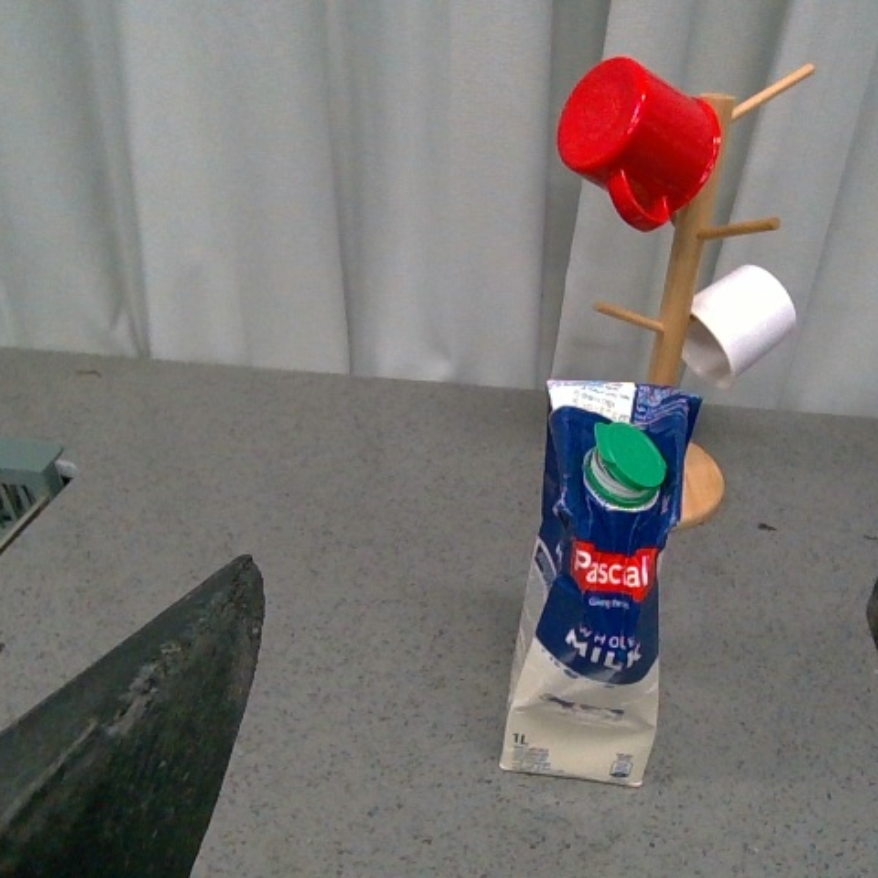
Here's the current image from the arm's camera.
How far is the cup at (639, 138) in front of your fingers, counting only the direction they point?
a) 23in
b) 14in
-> b
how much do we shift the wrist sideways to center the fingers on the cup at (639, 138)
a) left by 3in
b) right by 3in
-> b
